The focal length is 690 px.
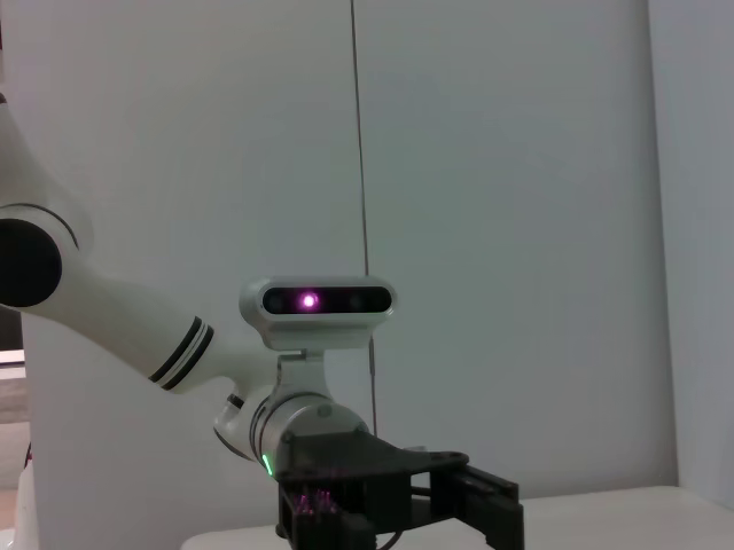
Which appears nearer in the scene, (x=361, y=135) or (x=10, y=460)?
(x=361, y=135)

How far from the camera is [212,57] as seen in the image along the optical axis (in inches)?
30.56

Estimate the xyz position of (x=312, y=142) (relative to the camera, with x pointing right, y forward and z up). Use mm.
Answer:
(-71, 793, 155)

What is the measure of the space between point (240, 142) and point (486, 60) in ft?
0.993

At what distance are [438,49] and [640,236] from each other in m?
0.330

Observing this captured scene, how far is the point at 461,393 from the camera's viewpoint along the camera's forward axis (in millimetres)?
826

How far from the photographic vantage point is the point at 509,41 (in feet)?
2.691

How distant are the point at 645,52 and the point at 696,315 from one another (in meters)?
0.322

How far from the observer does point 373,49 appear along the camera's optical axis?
2.625 feet

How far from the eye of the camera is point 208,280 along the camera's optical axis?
0.783 m

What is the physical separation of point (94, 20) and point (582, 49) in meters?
0.554

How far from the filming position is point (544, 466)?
33.07 inches

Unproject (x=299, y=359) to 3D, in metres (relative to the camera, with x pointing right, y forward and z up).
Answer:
(-0.049, 0.456, -0.054)

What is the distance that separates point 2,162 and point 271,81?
0.424m

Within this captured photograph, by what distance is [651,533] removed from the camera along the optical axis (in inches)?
27.25

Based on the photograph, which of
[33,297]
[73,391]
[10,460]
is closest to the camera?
[33,297]

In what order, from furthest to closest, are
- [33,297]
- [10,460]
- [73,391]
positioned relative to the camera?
[10,460], [73,391], [33,297]

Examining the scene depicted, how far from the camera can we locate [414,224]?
2.664 ft

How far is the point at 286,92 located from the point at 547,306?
39.6 centimetres

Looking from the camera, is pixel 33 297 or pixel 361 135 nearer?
pixel 33 297

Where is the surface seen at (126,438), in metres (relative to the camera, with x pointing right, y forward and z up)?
(-0.276, 0.778, -0.179)

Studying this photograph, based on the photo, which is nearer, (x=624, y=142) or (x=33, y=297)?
(x=33, y=297)

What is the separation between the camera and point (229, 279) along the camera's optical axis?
2.578 ft
